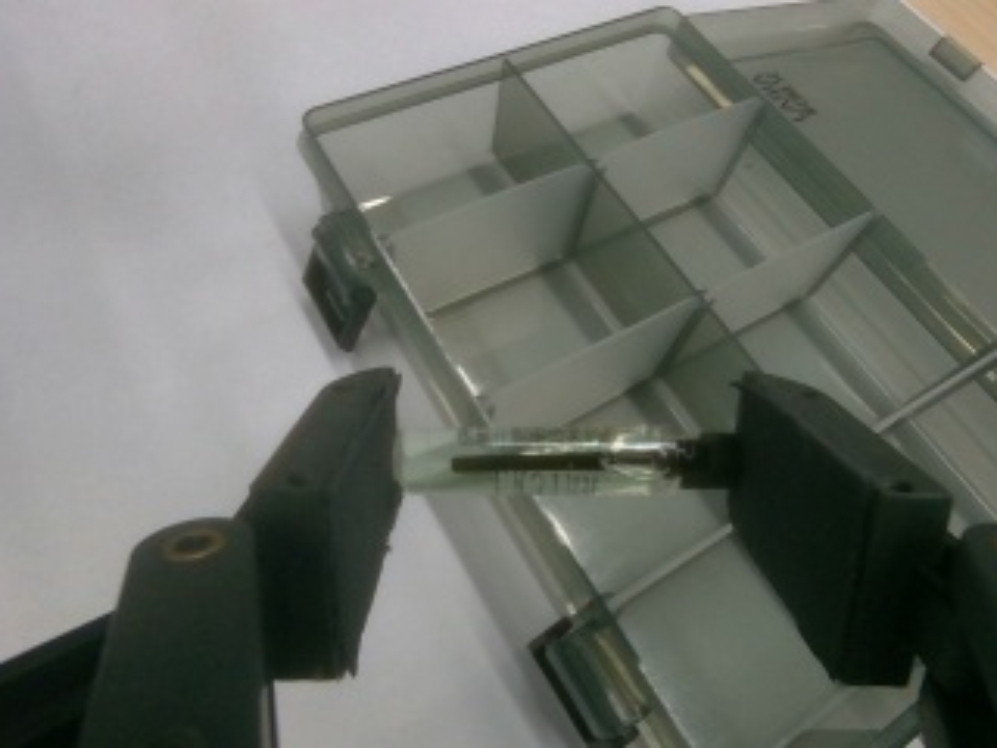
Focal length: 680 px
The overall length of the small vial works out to 4 centimetres.
